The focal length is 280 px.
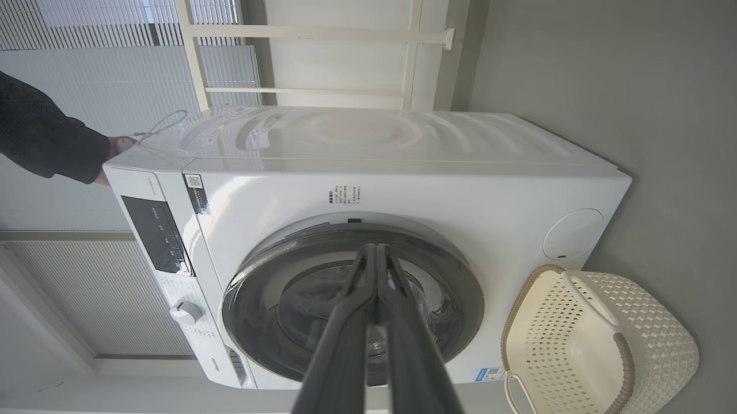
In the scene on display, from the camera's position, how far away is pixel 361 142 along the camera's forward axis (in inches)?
19.03

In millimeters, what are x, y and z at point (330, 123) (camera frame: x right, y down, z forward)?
(-77, -166, 570)

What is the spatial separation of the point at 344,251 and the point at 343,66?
2.815 ft

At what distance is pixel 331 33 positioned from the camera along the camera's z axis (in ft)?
3.066

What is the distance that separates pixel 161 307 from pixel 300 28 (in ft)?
5.750

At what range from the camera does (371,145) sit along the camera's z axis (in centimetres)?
47.1

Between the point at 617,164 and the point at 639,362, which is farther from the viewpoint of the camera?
the point at 617,164

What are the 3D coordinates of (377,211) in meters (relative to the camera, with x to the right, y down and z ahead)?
(0.014, 0.009, 0.414)

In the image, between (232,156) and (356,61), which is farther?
(356,61)

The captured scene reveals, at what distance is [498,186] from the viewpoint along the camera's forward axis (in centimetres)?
39.9

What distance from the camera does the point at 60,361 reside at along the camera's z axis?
1712 millimetres

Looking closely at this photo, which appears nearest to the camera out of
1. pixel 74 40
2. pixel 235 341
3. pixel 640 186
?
pixel 640 186

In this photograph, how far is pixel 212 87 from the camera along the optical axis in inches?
40.73

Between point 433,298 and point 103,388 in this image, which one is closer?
point 433,298

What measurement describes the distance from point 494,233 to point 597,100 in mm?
312

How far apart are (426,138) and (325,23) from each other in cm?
72.2

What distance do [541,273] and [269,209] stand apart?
45.0 centimetres

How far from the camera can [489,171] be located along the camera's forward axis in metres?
0.402

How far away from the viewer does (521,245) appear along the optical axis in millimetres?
459

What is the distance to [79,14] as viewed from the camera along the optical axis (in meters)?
0.906

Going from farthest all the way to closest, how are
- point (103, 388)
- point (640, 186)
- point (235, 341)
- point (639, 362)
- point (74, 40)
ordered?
point (103, 388) > point (74, 40) > point (235, 341) > point (640, 186) > point (639, 362)

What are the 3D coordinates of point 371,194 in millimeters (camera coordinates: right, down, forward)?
(5, -15, 397)

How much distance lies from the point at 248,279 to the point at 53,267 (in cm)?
189.6
